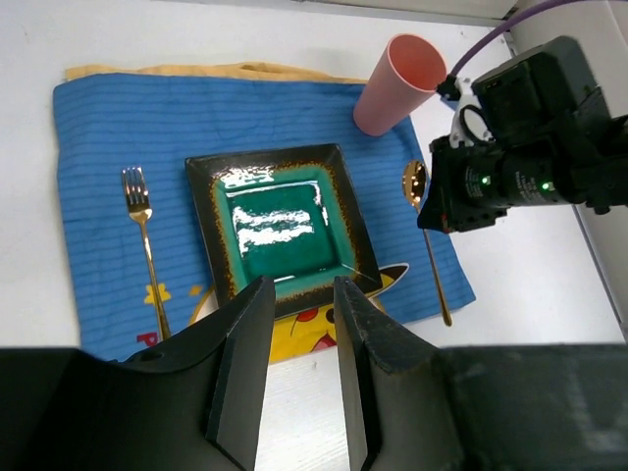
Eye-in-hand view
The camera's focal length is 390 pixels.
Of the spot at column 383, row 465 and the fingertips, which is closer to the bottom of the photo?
the spot at column 383, row 465

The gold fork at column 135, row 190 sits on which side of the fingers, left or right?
left

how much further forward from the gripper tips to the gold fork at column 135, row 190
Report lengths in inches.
9.2

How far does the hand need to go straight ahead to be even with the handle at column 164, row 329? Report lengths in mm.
102

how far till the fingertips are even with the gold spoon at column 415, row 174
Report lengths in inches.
10.7

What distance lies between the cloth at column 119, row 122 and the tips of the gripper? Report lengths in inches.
15.2

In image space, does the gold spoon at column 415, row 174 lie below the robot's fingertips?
no

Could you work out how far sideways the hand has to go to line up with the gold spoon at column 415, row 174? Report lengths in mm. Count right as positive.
+126

